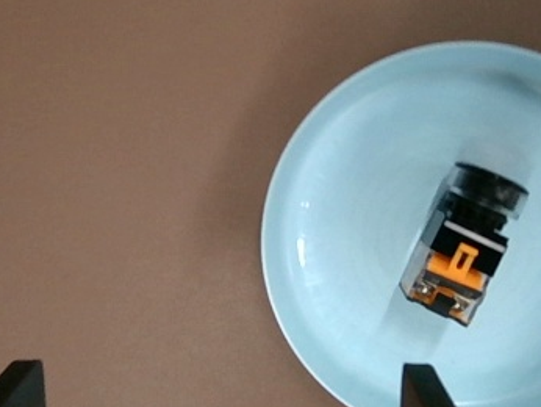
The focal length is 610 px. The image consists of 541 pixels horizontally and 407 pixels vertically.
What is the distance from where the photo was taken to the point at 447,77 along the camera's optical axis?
0.280 m

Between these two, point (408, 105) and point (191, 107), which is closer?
point (408, 105)

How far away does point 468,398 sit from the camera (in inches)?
11.65

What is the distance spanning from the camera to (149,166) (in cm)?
30.9

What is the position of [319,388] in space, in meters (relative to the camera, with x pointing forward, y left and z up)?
(0.310, -0.025, -0.093)

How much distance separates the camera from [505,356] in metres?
0.293

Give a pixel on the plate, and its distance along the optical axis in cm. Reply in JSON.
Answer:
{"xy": [351, 208], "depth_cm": 29.3}

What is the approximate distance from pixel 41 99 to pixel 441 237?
212 millimetres

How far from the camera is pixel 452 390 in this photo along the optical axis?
0.297 m

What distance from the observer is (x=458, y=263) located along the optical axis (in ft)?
0.864

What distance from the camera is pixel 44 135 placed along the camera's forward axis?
31.4 centimetres

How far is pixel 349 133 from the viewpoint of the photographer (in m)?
0.288

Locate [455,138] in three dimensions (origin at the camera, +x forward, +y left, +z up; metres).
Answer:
(0.284, -0.087, 0.031)

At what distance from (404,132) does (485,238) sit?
6.2cm

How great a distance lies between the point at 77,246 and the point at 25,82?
91 mm

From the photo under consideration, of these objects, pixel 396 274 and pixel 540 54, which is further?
pixel 396 274

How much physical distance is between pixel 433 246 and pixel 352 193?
4.8 cm
